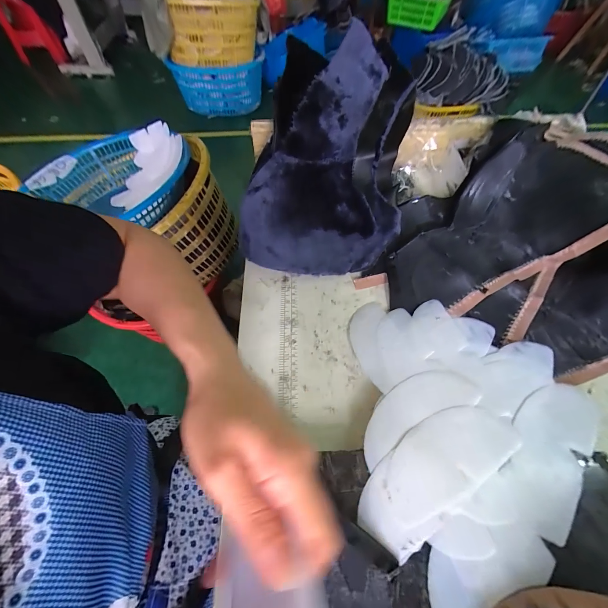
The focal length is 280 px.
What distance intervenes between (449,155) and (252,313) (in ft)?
1.42

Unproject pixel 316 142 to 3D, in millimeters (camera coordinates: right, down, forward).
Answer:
(17, -229, 403)

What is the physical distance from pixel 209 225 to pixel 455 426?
0.79 m

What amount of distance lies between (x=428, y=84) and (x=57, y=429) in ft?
6.06

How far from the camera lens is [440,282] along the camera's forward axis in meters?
0.38

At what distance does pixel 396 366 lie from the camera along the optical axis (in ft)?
1.08

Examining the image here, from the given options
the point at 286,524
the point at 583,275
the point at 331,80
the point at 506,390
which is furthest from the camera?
the point at 331,80

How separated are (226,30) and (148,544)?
257.3 centimetres

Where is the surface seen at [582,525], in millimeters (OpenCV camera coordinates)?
(245, 195, 250)

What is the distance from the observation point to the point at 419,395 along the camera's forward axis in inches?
12.07

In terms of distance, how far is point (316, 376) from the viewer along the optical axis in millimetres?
338

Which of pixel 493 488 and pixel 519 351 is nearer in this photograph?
pixel 493 488

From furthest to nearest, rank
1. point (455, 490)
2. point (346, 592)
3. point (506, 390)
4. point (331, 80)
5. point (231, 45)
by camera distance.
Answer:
point (231, 45)
point (331, 80)
point (506, 390)
point (455, 490)
point (346, 592)

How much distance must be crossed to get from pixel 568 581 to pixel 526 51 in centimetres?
225.5

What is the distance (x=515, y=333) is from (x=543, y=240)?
14.9cm

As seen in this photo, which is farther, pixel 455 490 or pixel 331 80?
pixel 331 80

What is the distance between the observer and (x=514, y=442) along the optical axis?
28.1 cm

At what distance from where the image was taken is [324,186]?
40.7 centimetres

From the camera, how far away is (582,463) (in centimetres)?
27.4

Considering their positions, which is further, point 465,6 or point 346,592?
point 465,6

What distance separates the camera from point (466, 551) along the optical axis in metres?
0.24

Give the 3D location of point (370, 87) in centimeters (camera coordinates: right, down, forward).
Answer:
(10.2, -33.2, 43.5)

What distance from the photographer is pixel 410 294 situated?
0.38m
